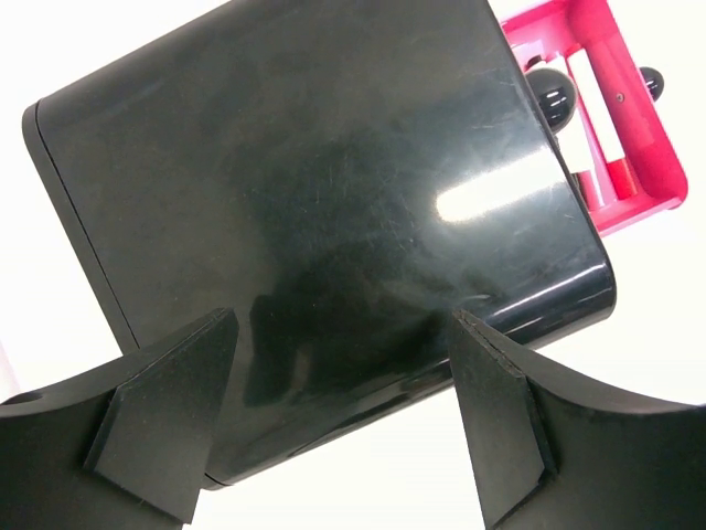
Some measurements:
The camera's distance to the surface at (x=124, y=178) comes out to 171 millimeters.
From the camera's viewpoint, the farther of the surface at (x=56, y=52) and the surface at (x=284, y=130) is the surface at (x=56, y=52).
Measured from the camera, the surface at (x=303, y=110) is 167 millimeters away.
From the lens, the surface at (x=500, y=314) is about 166 millimeters away.
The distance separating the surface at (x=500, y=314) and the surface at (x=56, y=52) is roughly 423 millimeters.
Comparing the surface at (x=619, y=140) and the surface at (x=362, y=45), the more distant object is the surface at (x=619, y=140).
